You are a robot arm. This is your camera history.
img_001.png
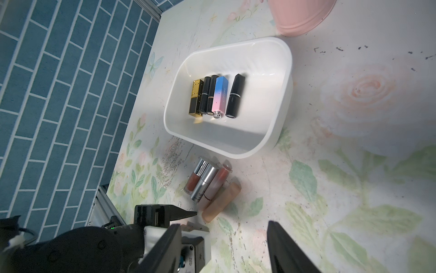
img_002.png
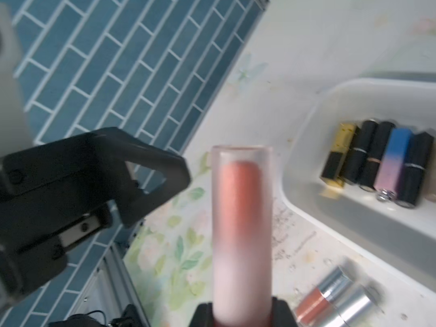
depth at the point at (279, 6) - 68.1 cm
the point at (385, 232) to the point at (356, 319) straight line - 9.0 cm
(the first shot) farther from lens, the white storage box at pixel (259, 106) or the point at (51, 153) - the point at (51, 153)
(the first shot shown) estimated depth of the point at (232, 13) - 37.8 cm
